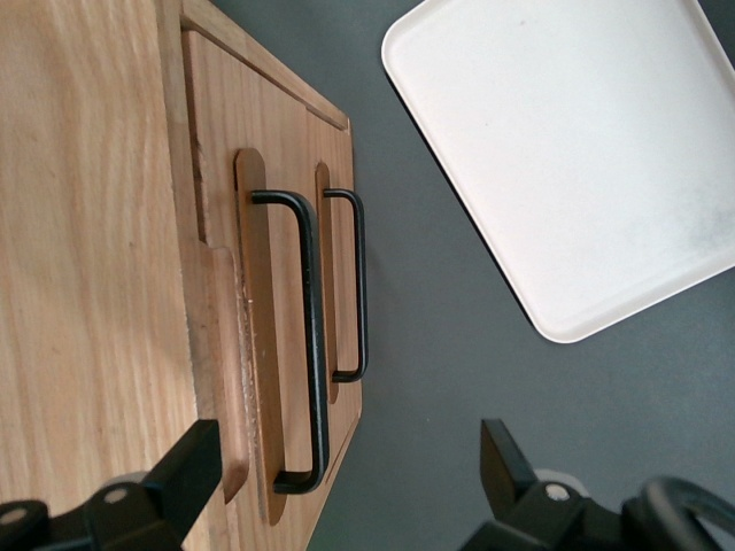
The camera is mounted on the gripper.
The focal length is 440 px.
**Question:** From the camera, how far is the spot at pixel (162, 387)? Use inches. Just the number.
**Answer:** 7.3

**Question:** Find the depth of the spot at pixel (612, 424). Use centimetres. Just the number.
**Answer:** 48.5

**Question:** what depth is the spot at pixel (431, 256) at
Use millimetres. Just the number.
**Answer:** 489

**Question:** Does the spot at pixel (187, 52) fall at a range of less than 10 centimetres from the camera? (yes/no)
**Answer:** No

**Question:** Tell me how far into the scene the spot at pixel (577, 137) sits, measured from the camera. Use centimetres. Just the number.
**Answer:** 44.1

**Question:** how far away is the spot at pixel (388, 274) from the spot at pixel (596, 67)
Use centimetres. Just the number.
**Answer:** 29.4

